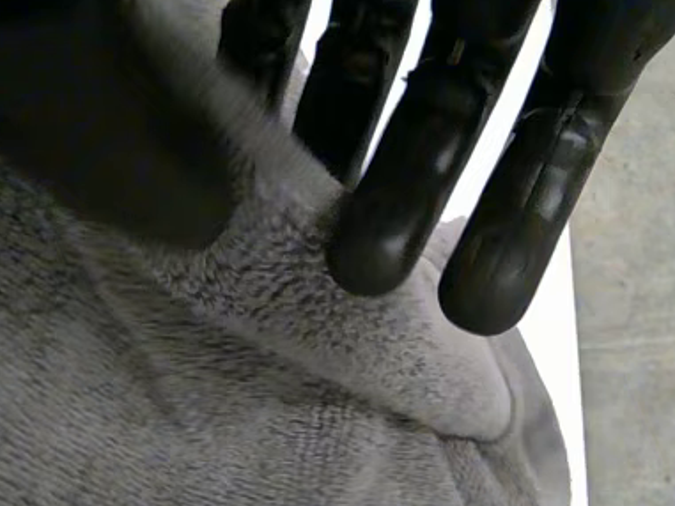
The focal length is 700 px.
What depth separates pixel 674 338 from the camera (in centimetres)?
55.3

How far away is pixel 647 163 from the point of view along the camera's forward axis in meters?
0.623

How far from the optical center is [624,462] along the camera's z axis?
534 mm

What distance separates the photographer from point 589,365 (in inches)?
22.74

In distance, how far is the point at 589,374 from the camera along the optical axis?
0.574m

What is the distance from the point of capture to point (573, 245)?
0.626m

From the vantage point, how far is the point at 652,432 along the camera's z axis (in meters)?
0.533

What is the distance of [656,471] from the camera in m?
0.521

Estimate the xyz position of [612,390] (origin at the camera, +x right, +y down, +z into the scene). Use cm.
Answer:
(21.5, 10.9, 56.1)

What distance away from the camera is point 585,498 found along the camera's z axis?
0.533m
